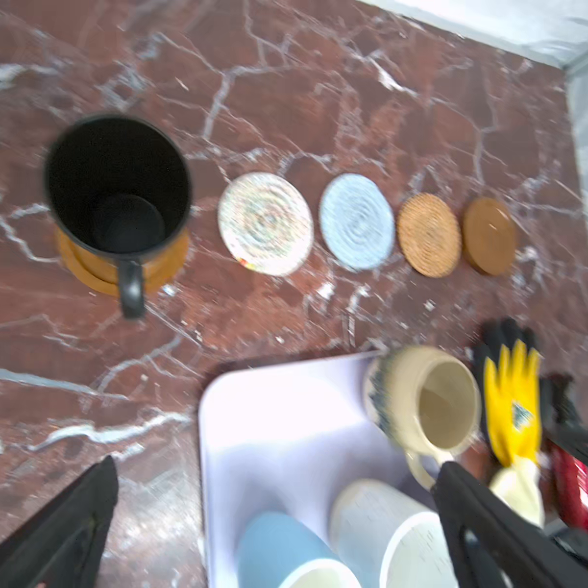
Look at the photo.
What's the range from the camera to the amber coaster at (x=428, y=229)? [cm] Maybe 44.7 centimeters.
How big is the sideways gap from the hand to the blue mug, and which way? [cm] Just about 0.9 centimeters right.
Tell me how far into the scene the blue mug sits, measured from the camera. [cm] It's roughly 24.4 centimeters from the lens.
Please estimate how far the beige cup at (x=409, y=415) lies ahead of the gripper tips along its pointing axis. [cm] Close to 15.7 centimeters.
